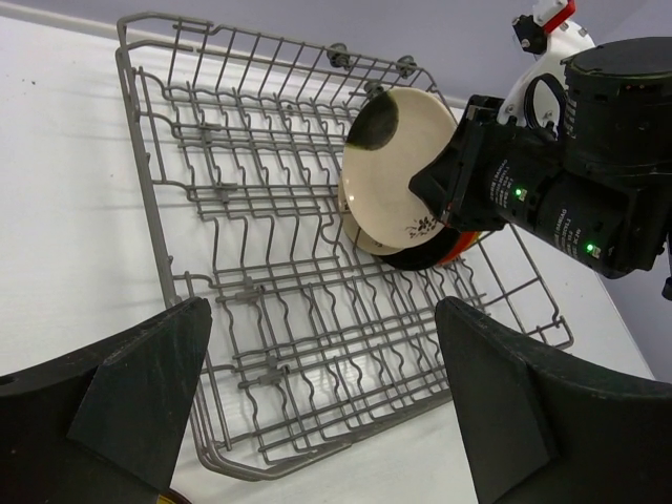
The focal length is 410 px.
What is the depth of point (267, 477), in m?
0.259
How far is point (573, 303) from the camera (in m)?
0.672
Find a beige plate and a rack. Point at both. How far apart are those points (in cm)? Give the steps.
Beige plate: pixel (402, 130), depth: about 40.6 cm
Rack: pixel (322, 359), depth: about 41.6 cm
Offset across the image: about 24.2 cm
Depth offset = 41.6 - 40.6 = 1.0 cm
Total distance = sqrt(offset across the image^2 + depth offset^2) = sqrt(24.2^2 + 1.0^2) = 24.2 cm
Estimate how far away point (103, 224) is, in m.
0.380
